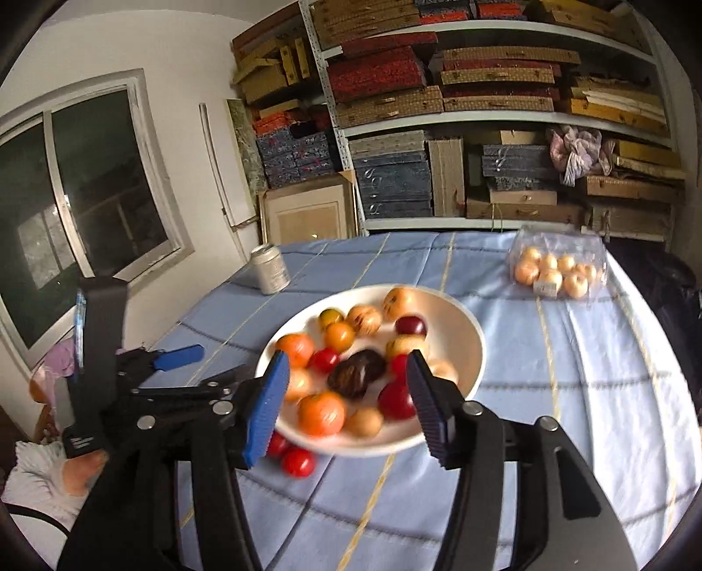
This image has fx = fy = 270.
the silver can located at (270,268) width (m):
0.063
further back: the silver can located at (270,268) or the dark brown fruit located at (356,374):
silver can
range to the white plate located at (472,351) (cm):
26.0
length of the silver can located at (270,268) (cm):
10.0
